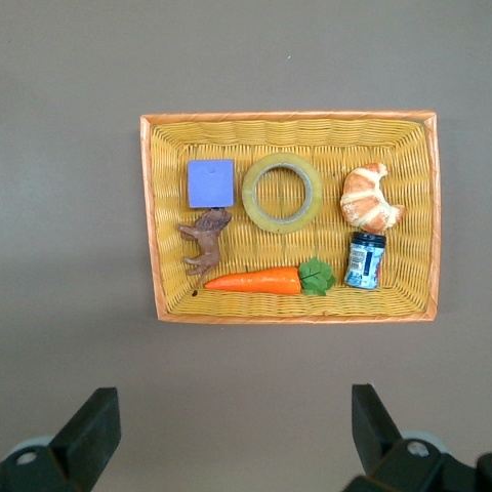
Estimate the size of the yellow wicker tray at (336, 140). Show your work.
Physical size ≈ 39.6 cm
Edges: (148, 219), (440, 215)
Apparent size = √((440 - 148)² + (219 - 215)²) = 292 px
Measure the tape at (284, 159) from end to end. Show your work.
Physical size ≈ 11.4 cm
Edges: (282, 153), (282, 233)
Apparent size = 233 - 153 = 80 px
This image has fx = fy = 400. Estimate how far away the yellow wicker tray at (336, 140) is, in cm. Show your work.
Distance = focal length · physical size / apparent size = 400 · 39.6 / 292 = 54.2 cm
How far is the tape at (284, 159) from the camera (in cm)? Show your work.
Distance = focal length · physical size / apparent size = 400 · 11.4 / 80 = 57.0 cm
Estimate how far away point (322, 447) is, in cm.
64.1
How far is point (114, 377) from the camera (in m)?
0.632
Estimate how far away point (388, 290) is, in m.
0.599
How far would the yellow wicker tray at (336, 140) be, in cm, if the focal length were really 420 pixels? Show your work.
Distance = focal length · physical size / apparent size = 420 · 39.6 / 292 = 57.0 cm
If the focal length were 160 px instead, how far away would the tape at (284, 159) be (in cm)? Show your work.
Distance = focal length · physical size / apparent size = 160 · 11.4 / 80 = 22.8 cm
